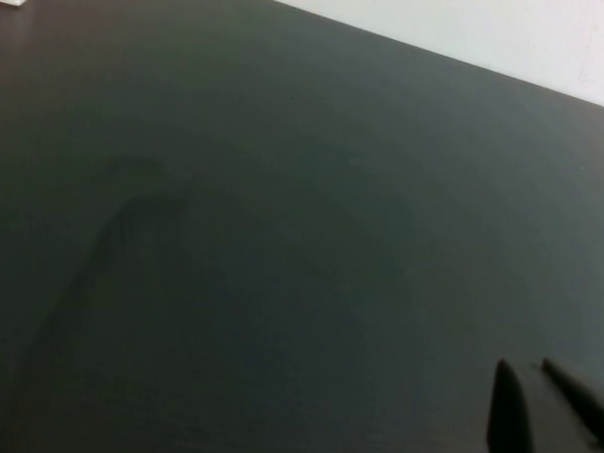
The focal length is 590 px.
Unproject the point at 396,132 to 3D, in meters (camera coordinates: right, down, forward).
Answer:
(0.053, -0.053, 0.333)

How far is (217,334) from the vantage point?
0.657ft

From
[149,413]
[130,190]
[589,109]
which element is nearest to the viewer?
[149,413]

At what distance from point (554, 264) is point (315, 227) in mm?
119

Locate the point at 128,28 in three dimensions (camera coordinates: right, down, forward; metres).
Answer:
(-0.095, -0.108, 0.327)

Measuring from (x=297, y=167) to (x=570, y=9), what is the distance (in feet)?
0.816

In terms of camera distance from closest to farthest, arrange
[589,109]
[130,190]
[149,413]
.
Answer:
[149,413] < [130,190] < [589,109]

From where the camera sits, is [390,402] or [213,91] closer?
[390,402]

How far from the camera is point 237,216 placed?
0.800ft

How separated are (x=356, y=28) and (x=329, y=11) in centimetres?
2.4

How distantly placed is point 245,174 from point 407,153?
0.099 m

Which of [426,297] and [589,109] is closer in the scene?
[426,297]

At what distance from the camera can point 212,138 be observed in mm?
278

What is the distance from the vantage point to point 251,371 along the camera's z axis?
0.194 m

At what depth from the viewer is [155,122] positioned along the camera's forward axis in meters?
0.274

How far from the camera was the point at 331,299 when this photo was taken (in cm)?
22.6

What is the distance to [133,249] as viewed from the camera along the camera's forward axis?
0.216 m

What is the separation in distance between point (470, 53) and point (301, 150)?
0.196m

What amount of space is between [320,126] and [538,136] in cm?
15.6

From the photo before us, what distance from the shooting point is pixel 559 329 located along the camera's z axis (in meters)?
0.252

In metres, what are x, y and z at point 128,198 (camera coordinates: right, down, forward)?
(-0.068, -0.011, 0.234)

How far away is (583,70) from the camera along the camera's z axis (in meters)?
0.430
